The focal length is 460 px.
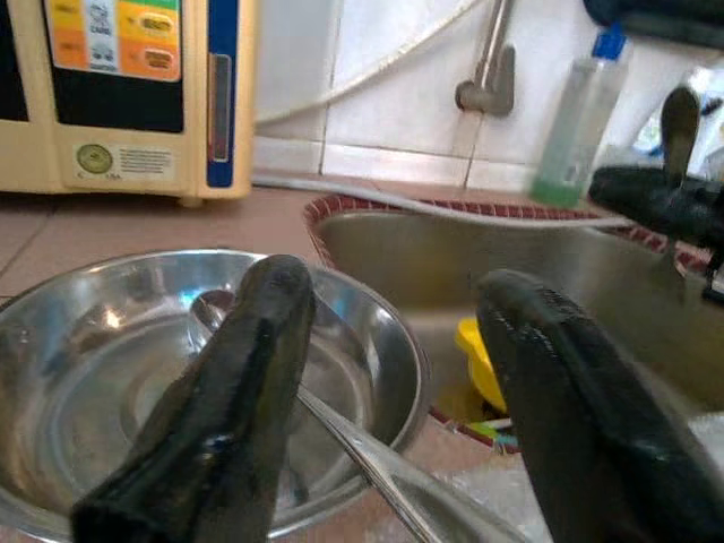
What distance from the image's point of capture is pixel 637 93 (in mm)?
603

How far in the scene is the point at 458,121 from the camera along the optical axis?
0.55 metres

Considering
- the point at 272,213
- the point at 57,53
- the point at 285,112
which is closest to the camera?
the point at 57,53

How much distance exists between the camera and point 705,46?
21.47 inches

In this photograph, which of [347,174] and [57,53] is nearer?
[57,53]

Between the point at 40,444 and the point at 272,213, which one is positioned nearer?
the point at 40,444

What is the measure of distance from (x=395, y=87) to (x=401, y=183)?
10.9cm

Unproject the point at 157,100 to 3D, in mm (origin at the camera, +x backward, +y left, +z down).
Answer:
(-287, 132, -109)

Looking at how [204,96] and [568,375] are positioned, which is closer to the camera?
[568,375]

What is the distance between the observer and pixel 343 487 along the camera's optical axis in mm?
129

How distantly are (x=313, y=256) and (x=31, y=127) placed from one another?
0.618 ft

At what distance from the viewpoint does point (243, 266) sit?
0.24 metres

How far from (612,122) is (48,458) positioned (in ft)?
2.31

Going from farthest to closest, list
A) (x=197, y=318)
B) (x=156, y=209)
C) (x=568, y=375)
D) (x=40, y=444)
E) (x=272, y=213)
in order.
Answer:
(x=272, y=213), (x=156, y=209), (x=197, y=318), (x=40, y=444), (x=568, y=375)

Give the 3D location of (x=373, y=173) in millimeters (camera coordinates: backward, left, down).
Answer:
(-541, -10, -116)

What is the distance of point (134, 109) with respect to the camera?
0.933 ft

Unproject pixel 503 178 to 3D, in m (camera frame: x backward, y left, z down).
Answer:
(-0.606, -0.185, -0.124)

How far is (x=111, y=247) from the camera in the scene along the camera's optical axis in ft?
0.93

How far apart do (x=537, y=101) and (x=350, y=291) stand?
0.47 m

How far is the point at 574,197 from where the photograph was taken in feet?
1.89

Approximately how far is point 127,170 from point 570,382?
31.2cm

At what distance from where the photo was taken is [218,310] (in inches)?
8.60
